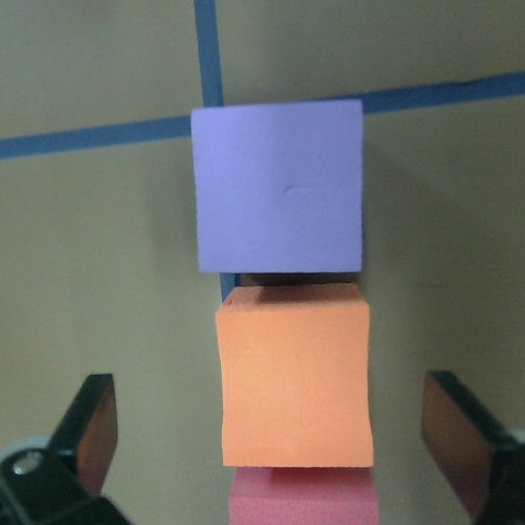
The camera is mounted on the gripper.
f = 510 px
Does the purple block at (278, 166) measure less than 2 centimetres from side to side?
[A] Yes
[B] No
B
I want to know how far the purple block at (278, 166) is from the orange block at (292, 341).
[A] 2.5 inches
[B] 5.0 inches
A
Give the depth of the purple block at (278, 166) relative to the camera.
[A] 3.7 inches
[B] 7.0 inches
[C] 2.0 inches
B
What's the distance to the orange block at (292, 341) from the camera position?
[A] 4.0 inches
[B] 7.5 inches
B
